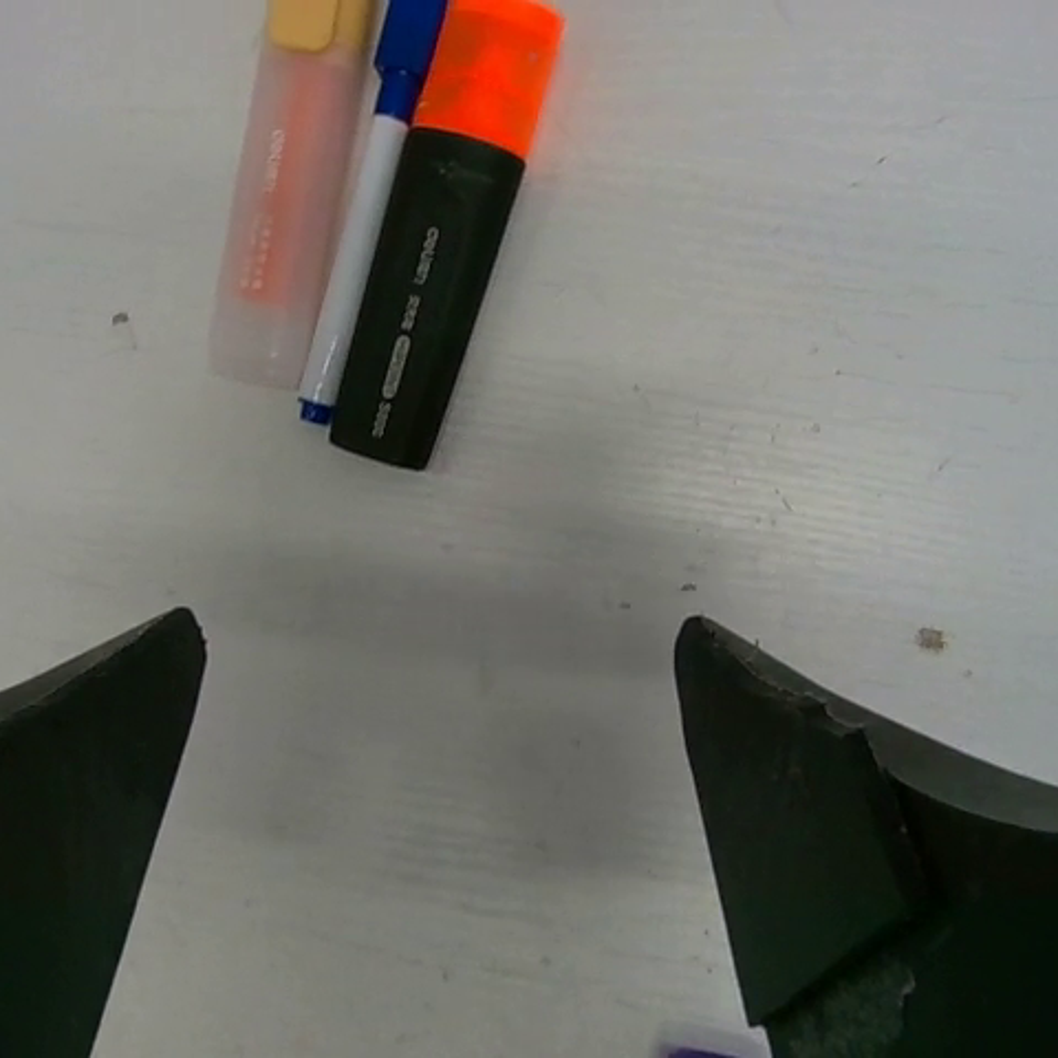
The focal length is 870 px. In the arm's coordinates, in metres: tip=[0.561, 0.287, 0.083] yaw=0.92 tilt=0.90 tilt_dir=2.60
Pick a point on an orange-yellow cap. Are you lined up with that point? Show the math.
Orange-yellow cap: at (488, 78)
Spot straight below the gripper: (479, 611)
Gap right in the picture ≈ 0.004 m
Gap up in the picture ≈ 0.117 m
Picture right, in the arm's axes = (cos(yaw), sin(yaw)) = (cos(0.92), sin(0.92)) = (0.606, 0.796)
Picture up, in the arm's axes = (-sin(yaw), cos(yaw)) = (-0.796, 0.606)
Move = gap right × picture right + gap up × picture up = 0.004 × (0.606, 0.796) + 0.117 × (-0.796, 0.606) = (-0.091, 0.074) m
Goal = tip + move = (0.561, 0.287) + (-0.091, 0.074) = (0.470, 0.361) m
Distance to move = √((-0.091)² + 0.074²) = 0.117 m
Lined up (within 0.02 m)? 0.117 ≥ 0.02, so no
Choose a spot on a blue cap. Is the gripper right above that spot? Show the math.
Blue cap: at (406, 49)
Spot straight below the gripper: (479, 611)
Gap right in the picture ≈ -0.015 m
Gap up in the picture ≈ 0.127 m
Picture right, in the arm's axes = (cos(yaw), sin(yaw)) = (cos(0.92), sin(0.92)) = (0.606, 0.796)
Picture up, in the arm's axes = (-sin(yaw), cos(yaw)) = (-0.796, 0.606)
Move = gap right × picture right + gap up × picture up = -0.015 × (0.606, 0.796) + 0.127 × (-0.796, 0.606) = (-0.110, 0.065) m
Goal = tip + move = (0.561, 0.287) + (-0.110, 0.065) = (0.451, 0.352) m
Distance to move = √((-0.110)² + 0.065²) = 0.128 m
Lined up (within 0.02 m)? 0.128 ≥ 0.02, so no
